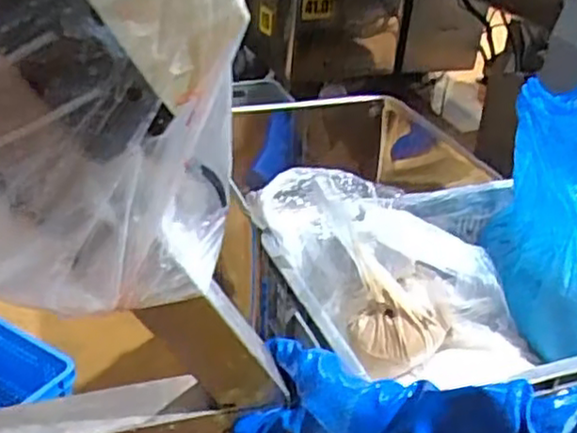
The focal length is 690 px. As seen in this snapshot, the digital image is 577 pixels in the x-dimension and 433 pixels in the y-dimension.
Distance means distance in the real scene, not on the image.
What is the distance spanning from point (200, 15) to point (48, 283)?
18.2cm

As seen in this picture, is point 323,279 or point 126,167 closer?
point 126,167

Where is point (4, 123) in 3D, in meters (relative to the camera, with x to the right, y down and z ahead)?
(-0.152, -0.050, 0.366)

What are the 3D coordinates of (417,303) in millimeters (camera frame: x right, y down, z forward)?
(163, 110, 874)

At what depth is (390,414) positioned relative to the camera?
21.19 inches

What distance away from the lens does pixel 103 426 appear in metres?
0.532

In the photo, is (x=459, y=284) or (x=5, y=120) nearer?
(x=5, y=120)

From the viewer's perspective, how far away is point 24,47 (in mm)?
341

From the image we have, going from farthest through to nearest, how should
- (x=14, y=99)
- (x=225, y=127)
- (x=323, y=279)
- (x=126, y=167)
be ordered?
1. (x=323, y=279)
2. (x=225, y=127)
3. (x=126, y=167)
4. (x=14, y=99)

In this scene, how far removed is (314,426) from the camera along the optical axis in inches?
21.49

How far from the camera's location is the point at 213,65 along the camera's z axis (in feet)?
1.284

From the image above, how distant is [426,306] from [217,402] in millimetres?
405

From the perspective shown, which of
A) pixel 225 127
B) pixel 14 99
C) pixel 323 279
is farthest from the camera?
pixel 323 279

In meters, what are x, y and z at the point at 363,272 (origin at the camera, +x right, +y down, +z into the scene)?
(0.092, 0.069, 0.842)

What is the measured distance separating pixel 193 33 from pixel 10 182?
0.438 feet

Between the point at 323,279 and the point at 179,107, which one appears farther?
the point at 323,279

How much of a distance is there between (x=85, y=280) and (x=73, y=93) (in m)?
0.125

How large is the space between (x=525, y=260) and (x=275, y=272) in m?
0.342

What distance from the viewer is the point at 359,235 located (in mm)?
881

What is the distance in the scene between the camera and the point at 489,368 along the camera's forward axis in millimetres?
905

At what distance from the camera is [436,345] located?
86.7 cm

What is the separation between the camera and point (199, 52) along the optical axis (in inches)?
15.06

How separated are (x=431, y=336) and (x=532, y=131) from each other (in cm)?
29.7
